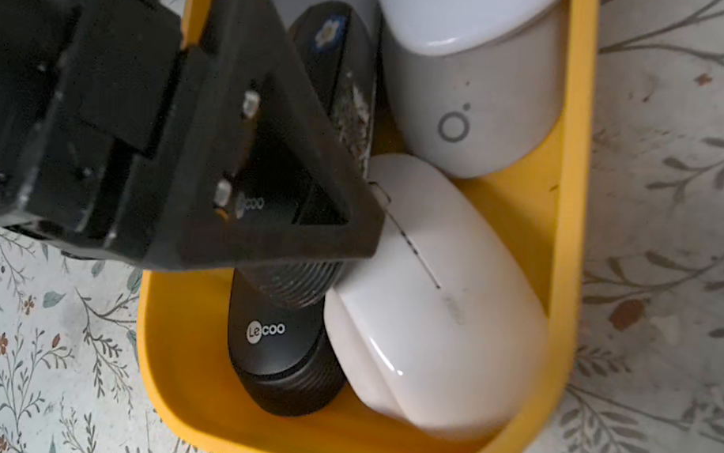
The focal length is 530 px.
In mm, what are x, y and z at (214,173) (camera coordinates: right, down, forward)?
(-33, -11, 115)

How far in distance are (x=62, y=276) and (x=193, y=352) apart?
0.699 feet

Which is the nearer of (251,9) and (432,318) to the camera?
(251,9)

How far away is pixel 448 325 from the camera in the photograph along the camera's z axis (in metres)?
0.176

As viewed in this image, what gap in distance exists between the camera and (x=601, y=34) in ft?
0.755

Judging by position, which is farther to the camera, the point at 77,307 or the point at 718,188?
the point at 77,307

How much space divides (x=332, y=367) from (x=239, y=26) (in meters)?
0.133

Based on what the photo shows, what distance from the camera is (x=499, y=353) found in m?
0.173

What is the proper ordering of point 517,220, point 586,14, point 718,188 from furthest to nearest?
point 517,220 → point 718,188 → point 586,14

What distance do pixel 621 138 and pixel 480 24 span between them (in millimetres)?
73

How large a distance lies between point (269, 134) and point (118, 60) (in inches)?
1.73

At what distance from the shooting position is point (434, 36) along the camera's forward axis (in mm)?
181

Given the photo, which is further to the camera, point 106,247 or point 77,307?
point 77,307

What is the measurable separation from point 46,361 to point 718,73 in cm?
39.5

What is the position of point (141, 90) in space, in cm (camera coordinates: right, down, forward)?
(-4.7, -2.7, 11.0)

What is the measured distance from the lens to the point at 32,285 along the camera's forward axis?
0.382m

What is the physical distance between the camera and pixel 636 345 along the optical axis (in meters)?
0.194

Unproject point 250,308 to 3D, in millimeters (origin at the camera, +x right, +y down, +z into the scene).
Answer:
(-50, 34, 227)

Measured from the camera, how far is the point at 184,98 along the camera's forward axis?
0.114 meters

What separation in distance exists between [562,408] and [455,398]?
1.89 inches

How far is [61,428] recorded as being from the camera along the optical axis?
1.050 ft

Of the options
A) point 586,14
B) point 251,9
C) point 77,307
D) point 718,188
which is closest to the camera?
point 251,9

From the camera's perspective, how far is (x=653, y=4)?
225 mm
